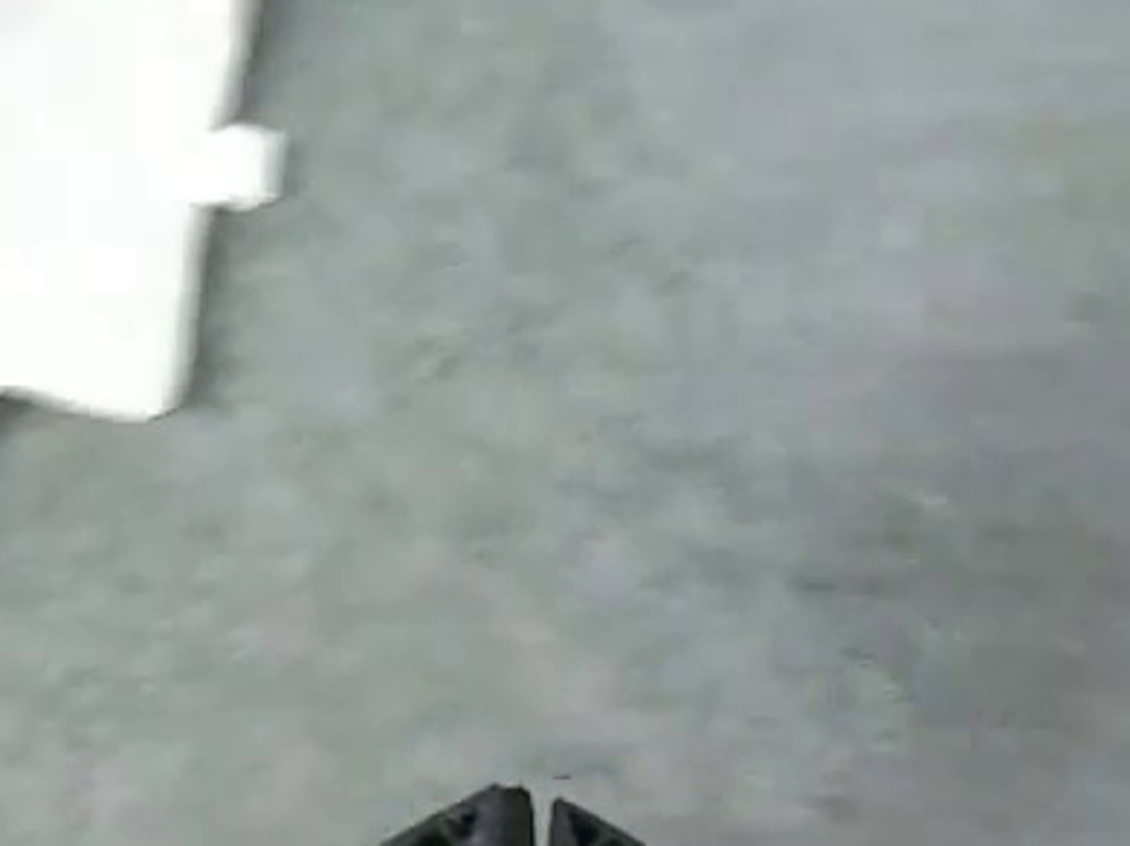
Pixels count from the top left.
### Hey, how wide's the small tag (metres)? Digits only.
0.019

